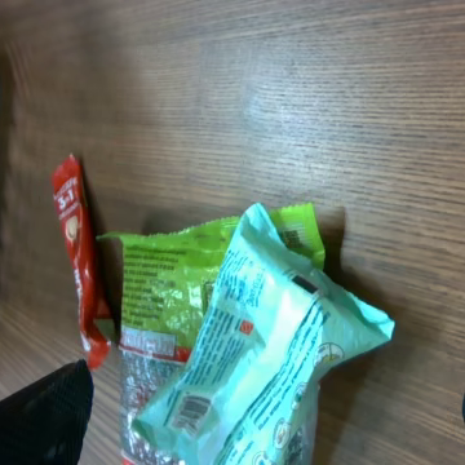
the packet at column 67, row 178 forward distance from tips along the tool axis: 0.22 m
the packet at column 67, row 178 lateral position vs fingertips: left by 0.16 m
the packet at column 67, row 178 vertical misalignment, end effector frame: down by 0.02 m
